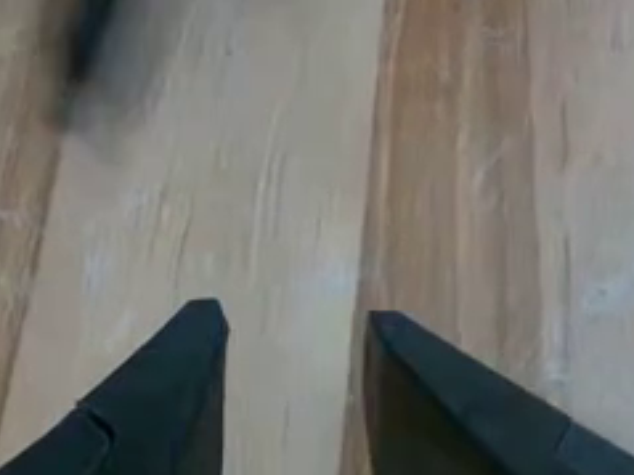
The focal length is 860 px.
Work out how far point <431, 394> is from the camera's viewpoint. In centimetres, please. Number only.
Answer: 8.2
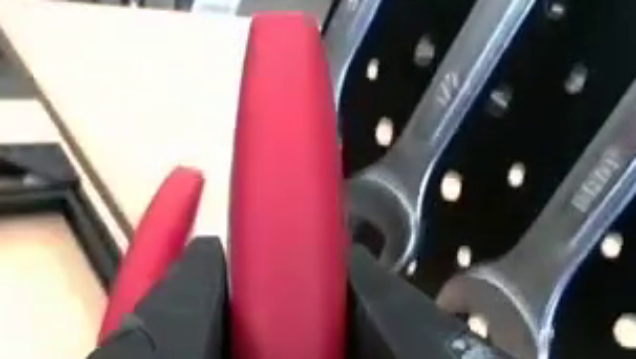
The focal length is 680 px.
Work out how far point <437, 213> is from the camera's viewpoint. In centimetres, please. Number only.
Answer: 17.4
